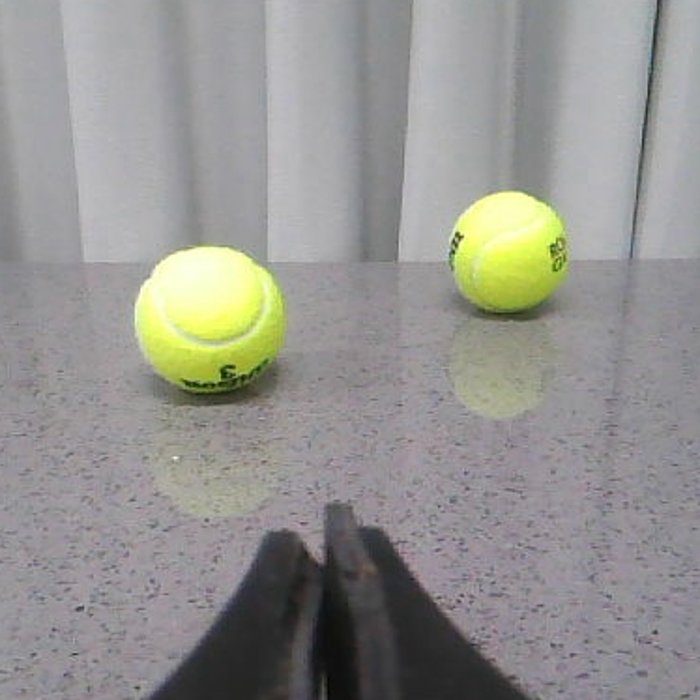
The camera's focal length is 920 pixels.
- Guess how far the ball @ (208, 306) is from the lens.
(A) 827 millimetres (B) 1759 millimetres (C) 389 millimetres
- C
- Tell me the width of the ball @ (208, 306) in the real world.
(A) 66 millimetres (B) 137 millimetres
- A
